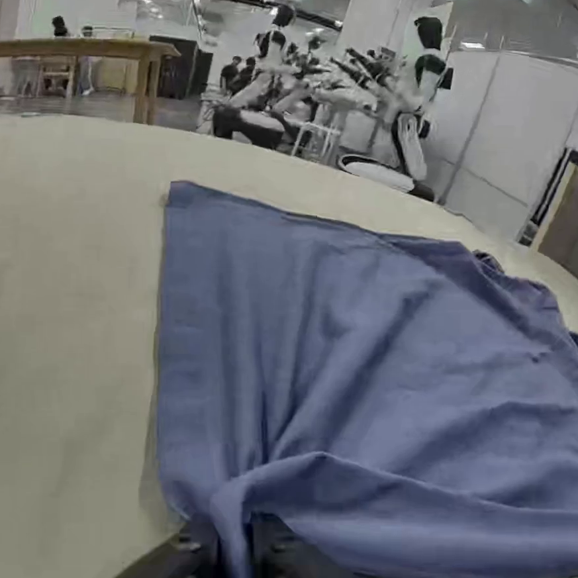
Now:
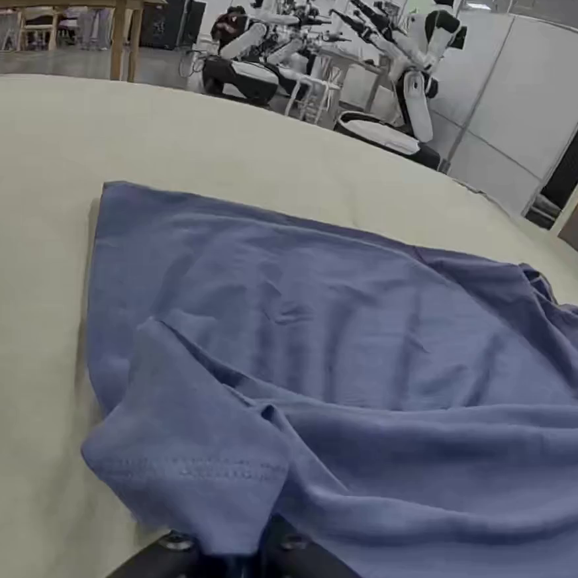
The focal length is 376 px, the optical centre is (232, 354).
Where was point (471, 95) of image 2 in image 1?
[463, 132]
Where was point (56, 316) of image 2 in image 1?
[155, 240]
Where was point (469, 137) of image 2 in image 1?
[463, 173]
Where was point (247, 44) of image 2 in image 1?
[254, 94]
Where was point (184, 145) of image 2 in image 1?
[213, 171]
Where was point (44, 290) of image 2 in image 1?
[144, 230]
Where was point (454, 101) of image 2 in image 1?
[447, 139]
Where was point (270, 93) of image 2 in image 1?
[276, 139]
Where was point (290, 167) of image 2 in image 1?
[291, 187]
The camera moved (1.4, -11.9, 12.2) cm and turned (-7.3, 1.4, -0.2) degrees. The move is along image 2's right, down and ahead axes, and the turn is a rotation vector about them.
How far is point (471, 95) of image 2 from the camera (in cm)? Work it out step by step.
In image 1: (463, 132)
Lens distortion: too large to triangulate
Depth ~ 231.9 cm
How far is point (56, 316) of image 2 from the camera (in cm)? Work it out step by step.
In image 1: (155, 240)
Lens distortion: too large to triangulate
Depth ~ 17.5 cm
